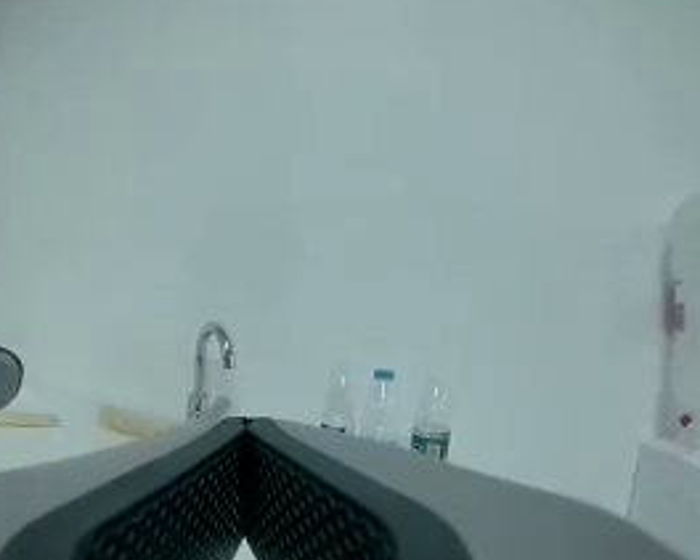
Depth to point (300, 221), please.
32.8 in
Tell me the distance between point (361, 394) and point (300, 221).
14.5 in
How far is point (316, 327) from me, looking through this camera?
32.1 in
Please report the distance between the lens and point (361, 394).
29.8 in
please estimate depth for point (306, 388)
31.7 in
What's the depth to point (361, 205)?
32.8 in
